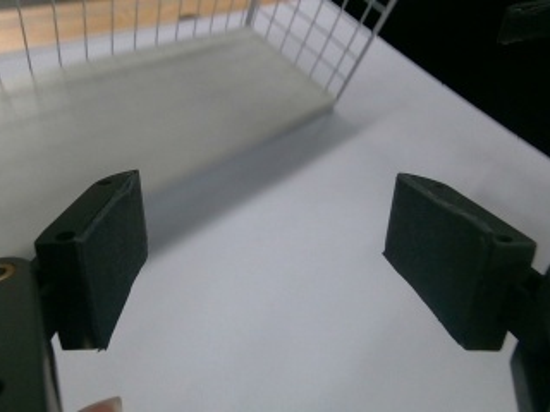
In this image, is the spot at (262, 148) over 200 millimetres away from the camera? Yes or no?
yes
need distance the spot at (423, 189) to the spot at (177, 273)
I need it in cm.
18.9 centimetres
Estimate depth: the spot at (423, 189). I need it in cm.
9.8 centimetres
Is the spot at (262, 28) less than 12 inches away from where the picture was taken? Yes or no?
no
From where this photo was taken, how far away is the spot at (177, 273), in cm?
24.8 centimetres
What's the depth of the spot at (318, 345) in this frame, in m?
0.254 metres
